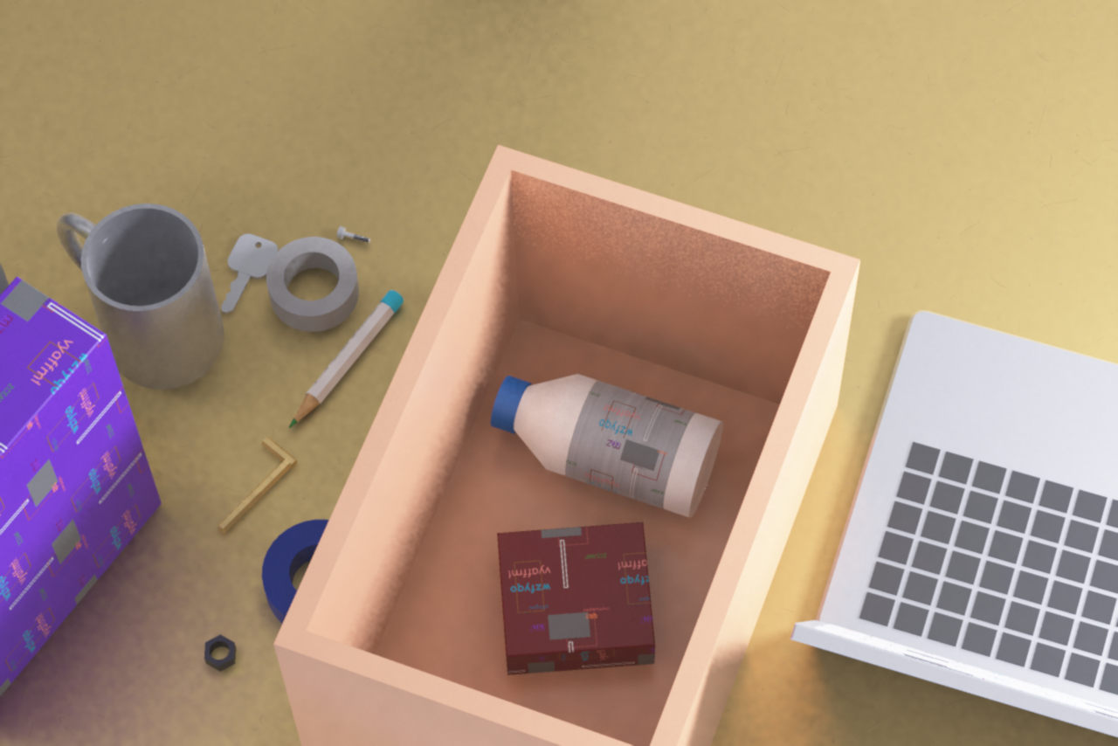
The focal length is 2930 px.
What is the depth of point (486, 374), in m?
1.644
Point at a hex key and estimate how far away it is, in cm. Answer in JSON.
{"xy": [264, 485], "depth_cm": 163.6}
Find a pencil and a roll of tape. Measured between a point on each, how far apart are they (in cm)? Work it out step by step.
Pencil: pixel (349, 354), depth ≈ 166.7 cm
Roll of tape: pixel (307, 259), depth ≈ 169.4 cm
Difference in the image plane ≈ 6.1 cm
Depth difference = 169.4 − 166.7 = 2.7 cm
Straight-line distance = √(difference in the image plane² + depth difference²) = √(6.1² + 2.7²) = 6.7 cm
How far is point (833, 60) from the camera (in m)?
1.764
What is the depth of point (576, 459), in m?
1.597
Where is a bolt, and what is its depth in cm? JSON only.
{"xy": [344, 233], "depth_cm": 170.9}
